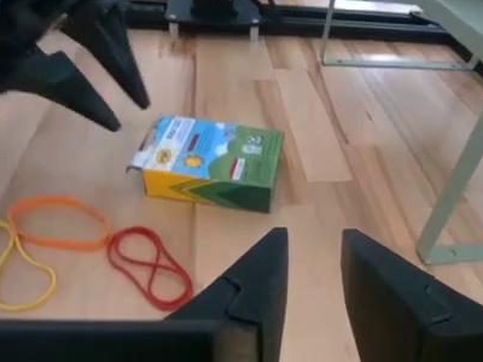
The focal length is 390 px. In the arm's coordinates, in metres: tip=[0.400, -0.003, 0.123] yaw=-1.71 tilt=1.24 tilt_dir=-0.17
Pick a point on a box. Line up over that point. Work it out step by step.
Box: pixel (205, 162)
Going straight down, the gripper lands: below the image
Offset right in the image ~ -0.059 m
Offset up in the image ~ 0.161 m
Image right, in the arm's axes = (cos(yaw), sin(yaw)) = (cos(-1.71), sin(-1.71)) = (-0.139, -0.990)
Image up, in the arm's axes = (-sin(yaw), cos(yaw)) = (0.990, -0.139)
Move = offset right * image right + offset up * image up = -0.059 * (-0.139, -0.990) + 0.161 * (0.990, -0.139) = (0.168, 0.036) m
Target = tip + move = (0.400, -0.003) + (0.168, 0.036) = (0.568, 0.033) m
Length of the move = sqrt(0.168**2 + 0.036**2) = 0.172 m
Lined up to begin with (within 0.02 m)? 0.172 >= 0.02, so no
